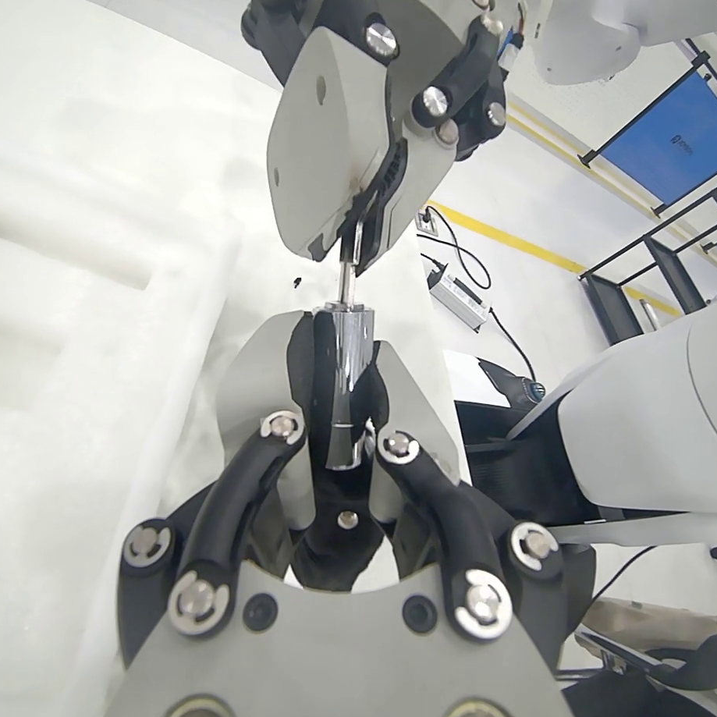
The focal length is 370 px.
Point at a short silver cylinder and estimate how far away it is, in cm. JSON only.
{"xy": [353, 324], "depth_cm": 11.1}
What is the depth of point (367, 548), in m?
0.117
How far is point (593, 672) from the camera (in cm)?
58.5
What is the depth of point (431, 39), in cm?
10.5
